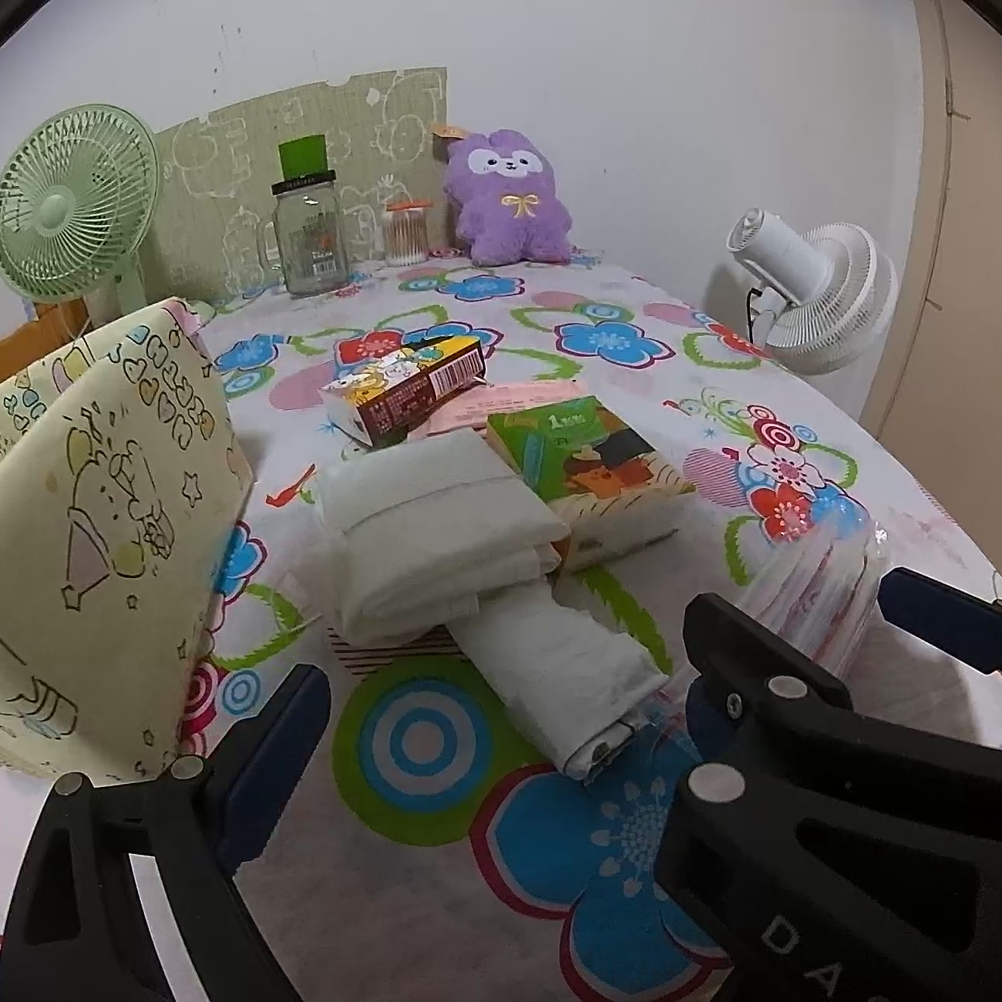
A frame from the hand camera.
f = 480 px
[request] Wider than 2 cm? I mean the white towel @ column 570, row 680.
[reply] yep
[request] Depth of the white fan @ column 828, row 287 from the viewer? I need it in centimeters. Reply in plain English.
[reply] The distance between the camera and the white fan @ column 828, row 287 comes out to 50.7 cm.
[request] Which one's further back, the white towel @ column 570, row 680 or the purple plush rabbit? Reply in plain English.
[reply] Between the white towel @ column 570, row 680 and the purple plush rabbit, the more distant from the lens is the purple plush rabbit.
